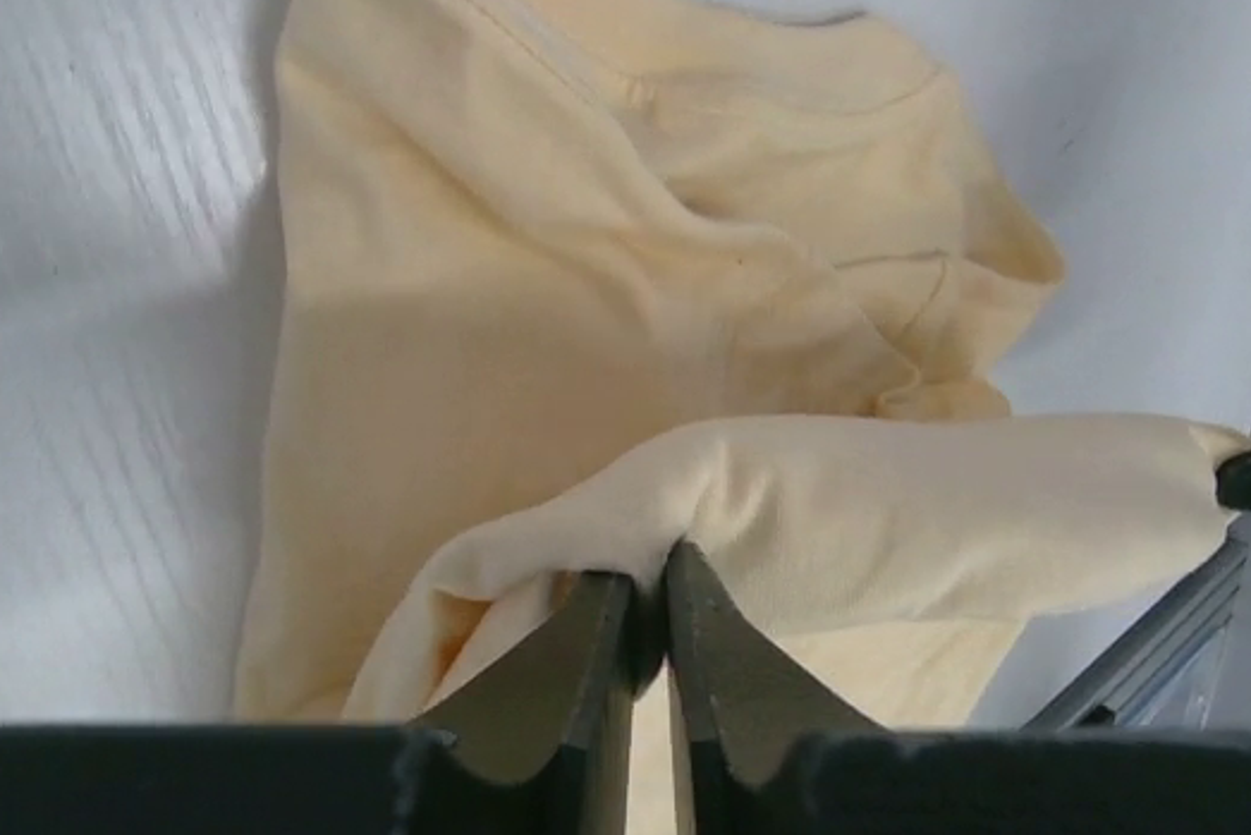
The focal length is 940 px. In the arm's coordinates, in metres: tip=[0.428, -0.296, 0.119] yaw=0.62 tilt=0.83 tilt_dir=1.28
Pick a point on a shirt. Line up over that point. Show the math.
Shirt: at (558, 271)
Going straight down, the gripper lands at: (396, 410)
Gap right in the picture: about 0.044 m
Gap up in the picture: about 0.025 m
Picture right, in the arm's axes = (cos(yaw), sin(yaw)) = (cos(0.62), sin(0.62)) = (0.814, 0.581)
Picture up, in the arm's axes = (-sin(yaw), cos(yaw)) = (-0.581, 0.814)
Move = gap right * picture right + gap up * picture up = 0.044 * (0.814, 0.581) + 0.025 * (-0.581, 0.814) = (0.021, 0.046) m
New position = tip + move = (0.428, -0.296) + (0.021, 0.046) = (0.449, -0.250) m
Length of the move = sqrt(0.021^2 + 0.046^2) = 0.051 m
Lined up already (within 0.02 m)? 0.051 >= 0.02, so no
